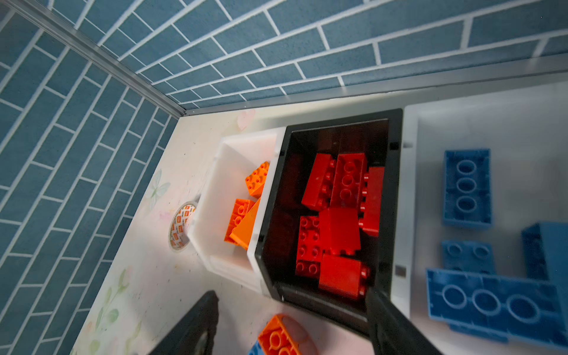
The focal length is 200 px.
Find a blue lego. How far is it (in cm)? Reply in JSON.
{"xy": [466, 173], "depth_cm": 18.2}
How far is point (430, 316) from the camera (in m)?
0.14
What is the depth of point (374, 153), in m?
0.22
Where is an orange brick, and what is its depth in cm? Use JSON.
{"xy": [255, 180], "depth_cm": 31.6}
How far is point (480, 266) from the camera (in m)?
0.15
